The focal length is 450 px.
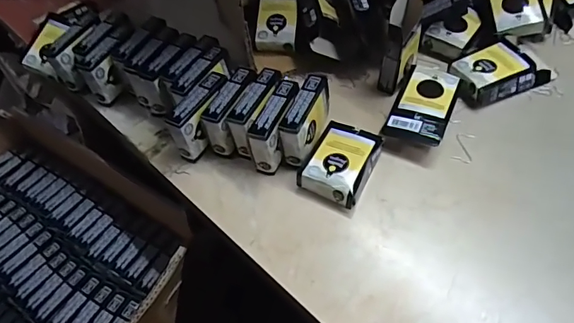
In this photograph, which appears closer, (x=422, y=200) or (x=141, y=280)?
(x=422, y=200)

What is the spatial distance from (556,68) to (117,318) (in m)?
0.533

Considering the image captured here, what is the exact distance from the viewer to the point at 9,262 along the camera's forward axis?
0.523m

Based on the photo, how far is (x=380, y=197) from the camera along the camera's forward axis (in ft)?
1.323

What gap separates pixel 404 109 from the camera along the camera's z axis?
1.440ft

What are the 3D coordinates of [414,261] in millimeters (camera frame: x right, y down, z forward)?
(102, 81, 363)

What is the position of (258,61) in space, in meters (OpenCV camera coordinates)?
(-0.033, -0.117, 0.527)

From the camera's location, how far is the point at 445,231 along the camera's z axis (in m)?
0.378

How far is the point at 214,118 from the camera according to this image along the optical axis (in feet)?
1.322

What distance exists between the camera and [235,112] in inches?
15.90

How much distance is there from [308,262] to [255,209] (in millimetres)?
71

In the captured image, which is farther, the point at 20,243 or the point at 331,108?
the point at 20,243

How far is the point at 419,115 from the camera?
43.1cm

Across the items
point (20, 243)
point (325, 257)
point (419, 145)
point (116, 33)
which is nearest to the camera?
point (325, 257)

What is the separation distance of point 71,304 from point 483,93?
480mm

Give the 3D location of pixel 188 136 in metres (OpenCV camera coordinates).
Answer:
(-0.091, -0.023, 0.417)

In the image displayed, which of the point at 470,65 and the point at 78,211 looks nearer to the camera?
the point at 470,65

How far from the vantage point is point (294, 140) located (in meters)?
0.399

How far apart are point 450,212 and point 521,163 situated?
8.7cm

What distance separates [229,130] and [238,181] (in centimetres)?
4.9

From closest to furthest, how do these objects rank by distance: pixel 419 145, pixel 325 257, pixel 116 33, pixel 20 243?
pixel 325 257 < pixel 419 145 < pixel 116 33 < pixel 20 243

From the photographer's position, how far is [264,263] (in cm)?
37.6

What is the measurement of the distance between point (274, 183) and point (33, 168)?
37.1cm
